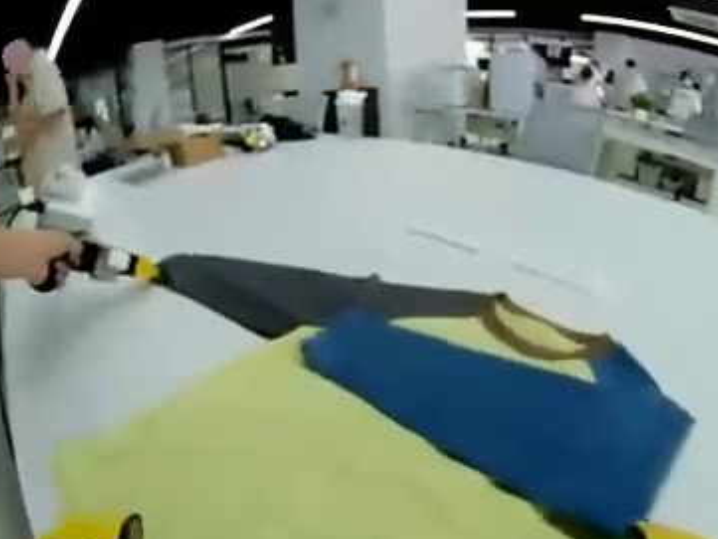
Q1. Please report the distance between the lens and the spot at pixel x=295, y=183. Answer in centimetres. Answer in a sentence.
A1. The camera is separated from the spot at pixel x=295, y=183 by 92.0 centimetres.

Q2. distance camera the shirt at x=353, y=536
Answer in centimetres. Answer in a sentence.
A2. The scene depth at the shirt at x=353, y=536 is 20.5 centimetres.

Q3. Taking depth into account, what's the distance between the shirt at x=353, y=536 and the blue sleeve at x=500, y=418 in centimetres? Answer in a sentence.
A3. The actual distance between the shirt at x=353, y=536 and the blue sleeve at x=500, y=418 is close to 13.3 centimetres.

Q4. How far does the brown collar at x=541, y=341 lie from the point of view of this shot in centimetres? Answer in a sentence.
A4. The distance between the lens and the brown collar at x=541, y=341 is 35.4 centimetres.

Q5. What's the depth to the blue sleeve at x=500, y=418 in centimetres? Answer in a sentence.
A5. The camera sees the blue sleeve at x=500, y=418 at a depth of 27.3 centimetres.

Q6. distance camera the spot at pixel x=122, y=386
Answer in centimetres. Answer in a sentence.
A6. Seen from the camera, the spot at pixel x=122, y=386 lies at a depth of 33.5 centimetres.

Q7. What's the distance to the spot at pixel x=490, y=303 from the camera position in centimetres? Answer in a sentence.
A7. Looking through the camera, the spot at pixel x=490, y=303 is about 41.7 centimetres away.

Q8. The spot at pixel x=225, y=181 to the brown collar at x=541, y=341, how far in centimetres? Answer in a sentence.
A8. The spot at pixel x=225, y=181 and the brown collar at x=541, y=341 sit about 87.3 centimetres from each other.

